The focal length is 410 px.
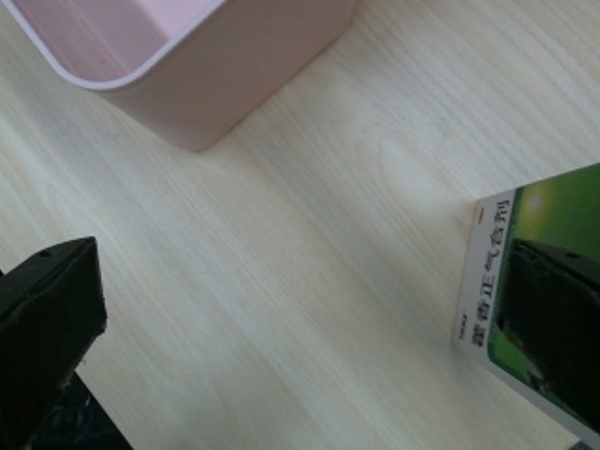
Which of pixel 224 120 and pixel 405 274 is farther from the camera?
pixel 405 274

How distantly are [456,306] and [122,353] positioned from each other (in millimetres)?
219

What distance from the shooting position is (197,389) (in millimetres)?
263

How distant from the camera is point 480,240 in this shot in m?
0.247

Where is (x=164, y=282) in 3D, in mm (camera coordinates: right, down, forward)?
(-91, 38, 266)

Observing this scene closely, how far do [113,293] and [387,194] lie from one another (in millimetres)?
193

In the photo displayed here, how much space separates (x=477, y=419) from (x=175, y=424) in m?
0.191

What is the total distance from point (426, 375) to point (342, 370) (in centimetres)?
5.2

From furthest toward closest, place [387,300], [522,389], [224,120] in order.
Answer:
[387,300] → [224,120] → [522,389]

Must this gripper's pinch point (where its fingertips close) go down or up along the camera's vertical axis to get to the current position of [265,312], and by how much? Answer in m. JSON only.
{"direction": "down", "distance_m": 0.050}

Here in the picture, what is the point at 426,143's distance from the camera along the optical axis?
0.878ft

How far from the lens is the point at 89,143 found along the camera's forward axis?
0.271 meters

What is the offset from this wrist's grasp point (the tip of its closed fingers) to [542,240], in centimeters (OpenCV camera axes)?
(10.2, 0.0, 6.5)

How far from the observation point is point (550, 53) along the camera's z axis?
26.8 cm

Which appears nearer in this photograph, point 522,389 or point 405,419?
point 522,389

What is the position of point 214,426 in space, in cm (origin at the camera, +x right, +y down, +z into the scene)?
(-5.6, 13.2, 26.1)

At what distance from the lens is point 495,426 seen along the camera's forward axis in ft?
0.850

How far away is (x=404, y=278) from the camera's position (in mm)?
264

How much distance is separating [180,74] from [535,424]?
281 mm

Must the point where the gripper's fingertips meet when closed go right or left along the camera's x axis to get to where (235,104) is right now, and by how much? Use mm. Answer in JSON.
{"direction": "left", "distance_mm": 36}

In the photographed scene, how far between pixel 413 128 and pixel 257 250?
0.418ft

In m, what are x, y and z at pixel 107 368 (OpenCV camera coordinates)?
(-0.130, 0.097, 0.263)

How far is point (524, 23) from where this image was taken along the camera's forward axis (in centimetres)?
26.9

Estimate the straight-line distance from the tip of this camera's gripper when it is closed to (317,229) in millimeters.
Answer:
154

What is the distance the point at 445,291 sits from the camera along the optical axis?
0.263 metres

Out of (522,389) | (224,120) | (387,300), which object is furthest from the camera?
(387,300)

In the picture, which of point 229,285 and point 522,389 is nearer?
point 522,389
